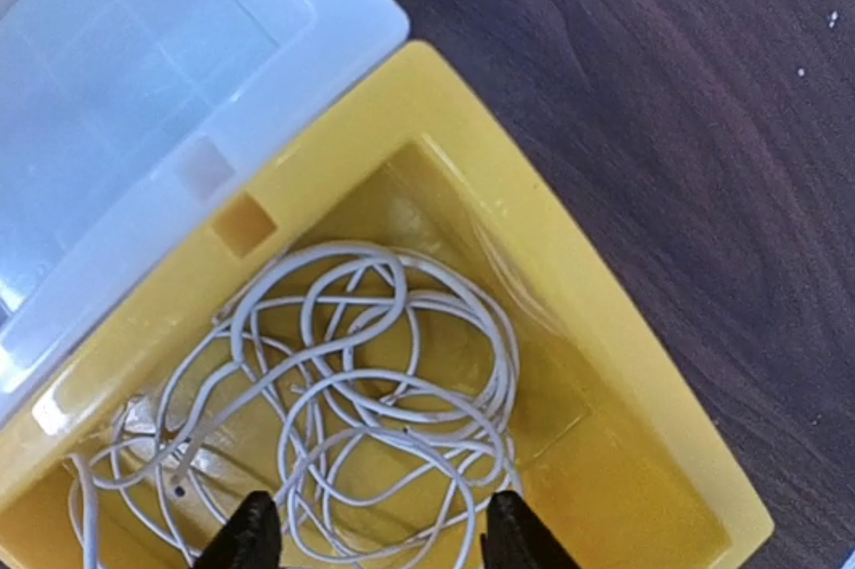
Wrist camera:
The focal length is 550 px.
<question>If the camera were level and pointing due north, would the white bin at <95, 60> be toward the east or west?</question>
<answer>West.</answer>
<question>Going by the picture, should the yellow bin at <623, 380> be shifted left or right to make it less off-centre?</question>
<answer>Left.</answer>
